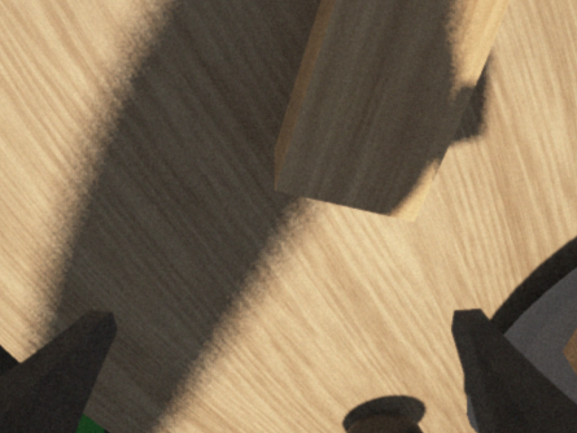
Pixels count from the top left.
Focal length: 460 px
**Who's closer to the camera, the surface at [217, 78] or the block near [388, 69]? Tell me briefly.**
The block near [388, 69], it seems.

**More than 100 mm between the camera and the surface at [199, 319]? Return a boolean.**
true

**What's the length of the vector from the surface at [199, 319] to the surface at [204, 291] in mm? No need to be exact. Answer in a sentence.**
I get 21 mm.

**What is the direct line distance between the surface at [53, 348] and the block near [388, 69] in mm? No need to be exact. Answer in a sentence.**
It comes to 122 mm.

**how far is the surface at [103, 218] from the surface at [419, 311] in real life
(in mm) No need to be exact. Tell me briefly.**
Just about 168 mm.

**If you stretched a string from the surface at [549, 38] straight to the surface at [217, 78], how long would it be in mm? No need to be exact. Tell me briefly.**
138 mm

